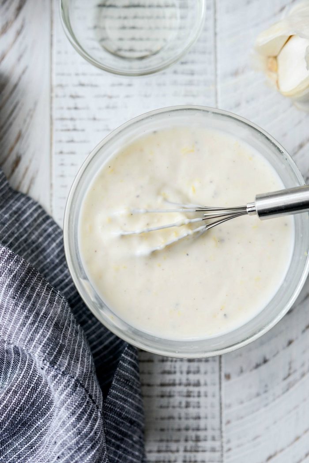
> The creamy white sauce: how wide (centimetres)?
Approximately 11.1 cm.
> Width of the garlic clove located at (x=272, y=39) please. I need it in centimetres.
Around 1.4 cm across.
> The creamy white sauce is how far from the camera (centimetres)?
38.8 cm, roughly.
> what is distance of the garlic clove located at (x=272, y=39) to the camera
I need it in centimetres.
40.7 cm or so.
